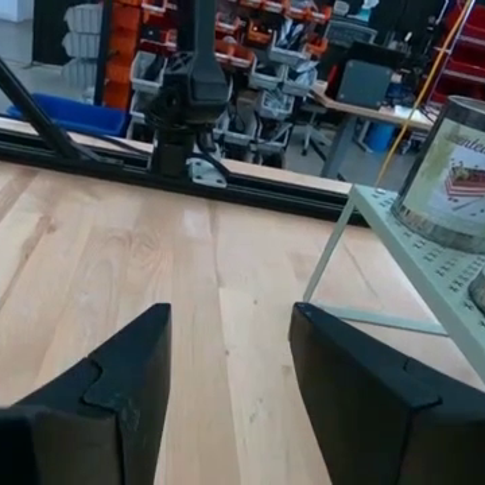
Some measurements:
Operator: Tell me whether the paper label seen at 478,170 is left or right of the end effector.
Robot: right
Operator: What's the remaining forward stroke to the paper label seen at 478,170? (in cm) Round it.
Robot: 17
